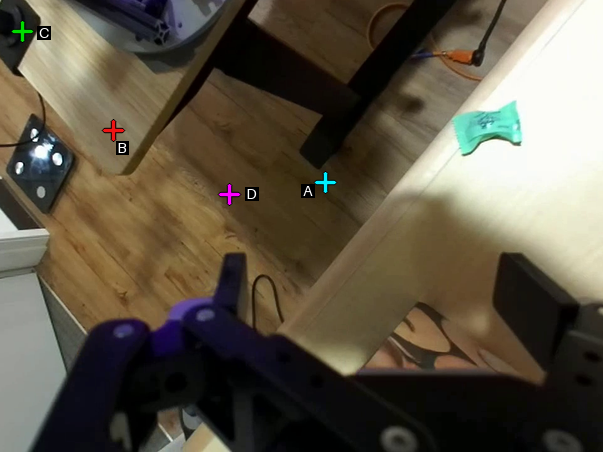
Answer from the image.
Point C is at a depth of 0.59 m.
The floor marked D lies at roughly 1.42 m from the camera.
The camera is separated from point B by 0.55 m.
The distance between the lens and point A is 1.29 m.
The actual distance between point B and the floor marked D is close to 0.87 m.
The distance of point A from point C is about 0.83 m.
